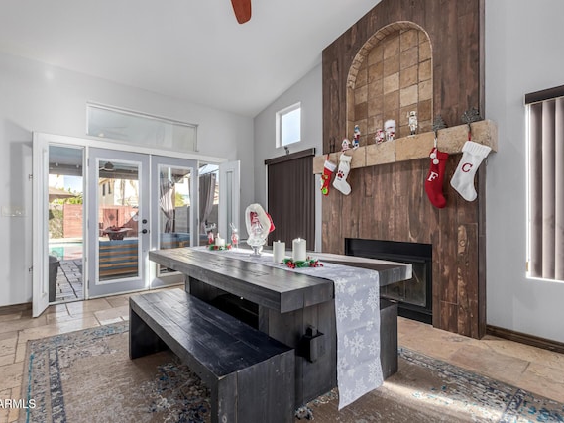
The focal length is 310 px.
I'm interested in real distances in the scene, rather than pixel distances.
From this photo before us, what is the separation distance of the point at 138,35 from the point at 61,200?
7.25 ft

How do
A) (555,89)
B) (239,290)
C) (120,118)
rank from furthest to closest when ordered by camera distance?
(120,118), (555,89), (239,290)

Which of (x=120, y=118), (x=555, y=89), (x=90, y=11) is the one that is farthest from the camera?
(x=120, y=118)

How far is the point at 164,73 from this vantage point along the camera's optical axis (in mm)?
4037

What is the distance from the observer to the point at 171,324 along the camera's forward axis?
1.85m

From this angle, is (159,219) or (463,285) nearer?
(463,285)

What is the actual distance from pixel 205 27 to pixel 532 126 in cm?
325

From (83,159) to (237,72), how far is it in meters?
2.27

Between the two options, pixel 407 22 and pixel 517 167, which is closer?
pixel 517 167

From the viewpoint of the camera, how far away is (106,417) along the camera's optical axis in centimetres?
168

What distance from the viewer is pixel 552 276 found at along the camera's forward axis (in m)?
2.52

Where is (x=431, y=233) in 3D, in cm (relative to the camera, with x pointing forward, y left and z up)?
(301, -144, -21)

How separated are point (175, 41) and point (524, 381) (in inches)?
171

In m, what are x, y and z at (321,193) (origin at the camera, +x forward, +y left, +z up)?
(4.24, -0.54, 0.24)

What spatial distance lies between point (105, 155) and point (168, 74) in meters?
1.32

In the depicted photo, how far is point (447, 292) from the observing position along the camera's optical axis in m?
2.91

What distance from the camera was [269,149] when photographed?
5.21m

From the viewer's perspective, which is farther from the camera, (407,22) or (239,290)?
(407,22)

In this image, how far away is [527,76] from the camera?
2.58 m

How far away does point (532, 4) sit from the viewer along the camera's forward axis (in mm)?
2548

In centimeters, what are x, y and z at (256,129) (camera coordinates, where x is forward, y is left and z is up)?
(557, 46, 147)

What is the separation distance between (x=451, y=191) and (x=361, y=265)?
148 cm

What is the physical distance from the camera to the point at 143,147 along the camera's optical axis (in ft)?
14.1
